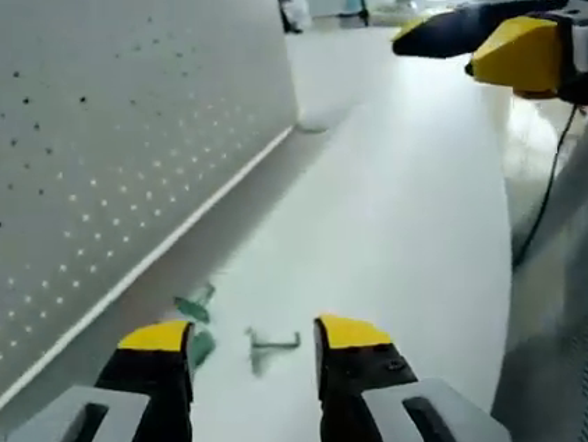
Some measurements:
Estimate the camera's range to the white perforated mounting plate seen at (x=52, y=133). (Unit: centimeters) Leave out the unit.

18.3

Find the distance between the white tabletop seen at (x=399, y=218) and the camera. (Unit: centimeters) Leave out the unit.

33.0

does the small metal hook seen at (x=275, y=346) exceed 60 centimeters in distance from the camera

no

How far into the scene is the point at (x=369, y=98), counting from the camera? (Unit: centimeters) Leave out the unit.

61.4

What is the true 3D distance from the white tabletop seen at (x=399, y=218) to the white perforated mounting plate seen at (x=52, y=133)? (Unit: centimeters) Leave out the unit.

36.6

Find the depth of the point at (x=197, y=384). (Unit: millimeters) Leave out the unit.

214

